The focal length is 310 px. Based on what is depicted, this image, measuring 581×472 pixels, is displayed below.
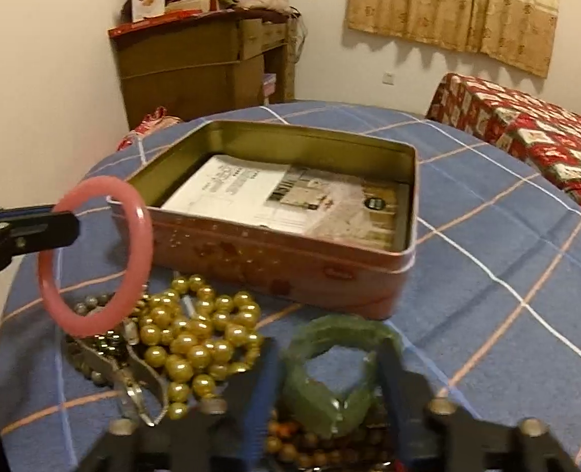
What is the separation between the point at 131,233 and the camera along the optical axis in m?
0.128

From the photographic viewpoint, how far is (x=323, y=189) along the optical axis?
0.270 meters

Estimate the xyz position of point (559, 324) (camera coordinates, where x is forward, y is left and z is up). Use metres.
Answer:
(0.145, -0.179, -0.055)

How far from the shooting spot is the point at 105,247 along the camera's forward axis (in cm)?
21.6

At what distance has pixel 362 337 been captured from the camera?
0.119m

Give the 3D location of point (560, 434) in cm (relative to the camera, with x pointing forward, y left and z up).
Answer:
(8.9, -13.7, -9.9)

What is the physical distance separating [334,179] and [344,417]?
0.732 ft

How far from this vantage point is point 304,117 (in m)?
0.408

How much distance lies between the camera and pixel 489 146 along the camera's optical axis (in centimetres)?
36.5

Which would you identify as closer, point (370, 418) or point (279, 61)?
point (370, 418)

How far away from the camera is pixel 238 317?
0.513 ft

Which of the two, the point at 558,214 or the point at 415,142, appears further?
the point at 415,142

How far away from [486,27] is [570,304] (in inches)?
87.09

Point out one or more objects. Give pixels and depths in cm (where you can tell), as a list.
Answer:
- bangle (140, 238)
- silver clip (129, 379): 12.9 cm
- green jade bracelet (334, 330)

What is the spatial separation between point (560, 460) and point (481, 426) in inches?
1.02

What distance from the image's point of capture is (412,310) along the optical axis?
170 mm

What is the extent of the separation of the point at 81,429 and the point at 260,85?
148.2 cm

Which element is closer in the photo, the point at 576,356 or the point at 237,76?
the point at 576,356
